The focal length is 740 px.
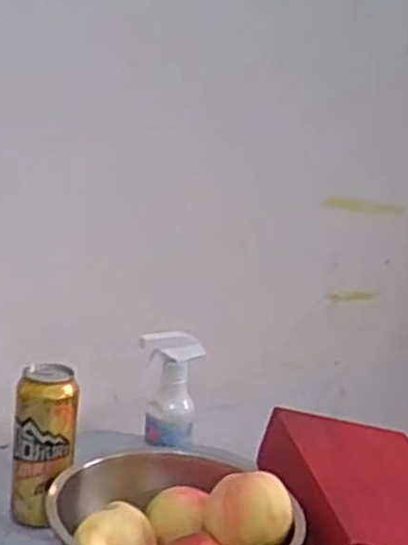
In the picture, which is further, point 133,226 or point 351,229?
point 351,229

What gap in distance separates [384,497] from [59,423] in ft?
1.114

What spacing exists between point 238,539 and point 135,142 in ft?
1.841

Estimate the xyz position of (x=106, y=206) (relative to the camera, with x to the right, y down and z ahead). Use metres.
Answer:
(-0.136, -0.091, 1.023)

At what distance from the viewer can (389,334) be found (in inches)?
57.67

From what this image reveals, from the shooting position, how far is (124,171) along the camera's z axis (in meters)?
1.013

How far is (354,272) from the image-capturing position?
4.458ft

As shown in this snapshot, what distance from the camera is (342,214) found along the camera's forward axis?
1307 millimetres

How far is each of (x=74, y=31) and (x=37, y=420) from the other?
1.570ft

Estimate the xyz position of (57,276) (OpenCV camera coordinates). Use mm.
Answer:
(-201, 6, 1011)

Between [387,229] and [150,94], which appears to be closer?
[150,94]

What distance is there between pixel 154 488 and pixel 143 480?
1.8 cm

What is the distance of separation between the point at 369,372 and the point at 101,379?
0.631 m

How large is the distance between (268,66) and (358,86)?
0.312 meters

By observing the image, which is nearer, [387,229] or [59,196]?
[59,196]

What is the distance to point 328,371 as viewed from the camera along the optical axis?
54.43 inches

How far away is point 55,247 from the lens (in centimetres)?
100.5

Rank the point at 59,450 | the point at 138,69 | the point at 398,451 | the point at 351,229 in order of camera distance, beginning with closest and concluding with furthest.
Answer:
the point at 59,450 → the point at 398,451 → the point at 138,69 → the point at 351,229

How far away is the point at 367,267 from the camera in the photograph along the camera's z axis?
4.511 feet

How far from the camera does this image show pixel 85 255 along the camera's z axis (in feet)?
3.388

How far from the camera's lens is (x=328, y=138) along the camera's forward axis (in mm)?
1319

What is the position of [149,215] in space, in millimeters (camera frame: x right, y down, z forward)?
(-79, -81, 1064)

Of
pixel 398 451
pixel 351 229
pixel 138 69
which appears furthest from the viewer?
pixel 351 229
